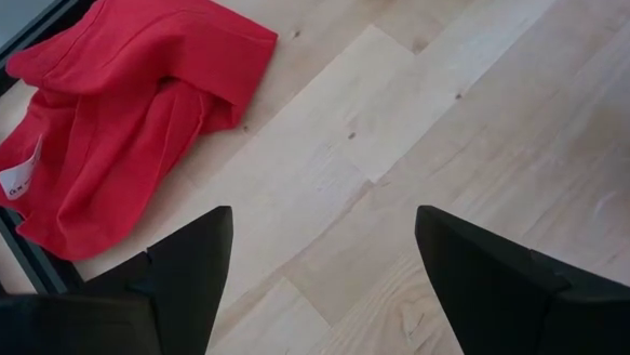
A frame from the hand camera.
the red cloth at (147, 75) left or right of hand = left
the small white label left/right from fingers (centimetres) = left by 22.1
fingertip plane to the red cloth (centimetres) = 16.8
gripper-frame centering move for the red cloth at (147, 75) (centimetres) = left by 12.1, up by 2.9
